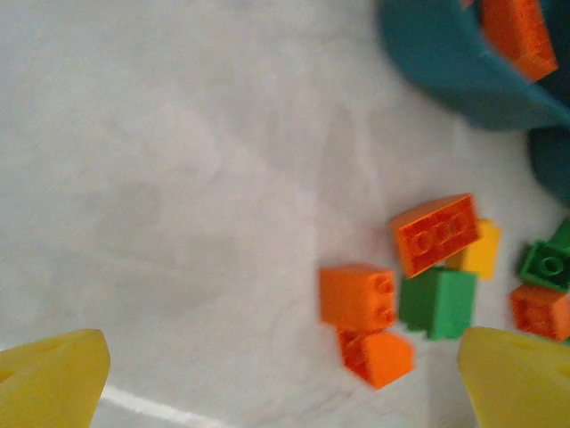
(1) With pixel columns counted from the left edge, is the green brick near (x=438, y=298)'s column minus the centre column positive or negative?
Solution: positive
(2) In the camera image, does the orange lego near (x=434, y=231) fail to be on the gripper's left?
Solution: yes
